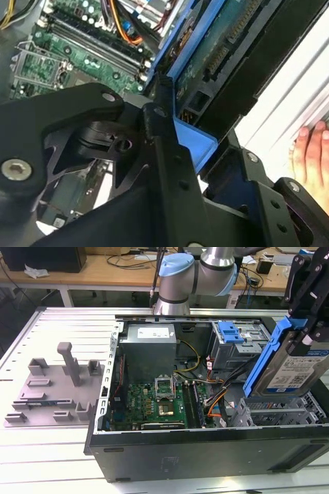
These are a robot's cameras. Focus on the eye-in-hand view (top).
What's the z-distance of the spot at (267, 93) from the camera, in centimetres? 46.3
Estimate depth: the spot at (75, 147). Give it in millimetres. 104
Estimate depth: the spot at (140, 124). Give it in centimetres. 11.6
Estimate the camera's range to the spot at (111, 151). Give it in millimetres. 113
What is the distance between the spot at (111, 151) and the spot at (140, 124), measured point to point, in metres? 0.015
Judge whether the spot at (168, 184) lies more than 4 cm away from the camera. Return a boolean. True
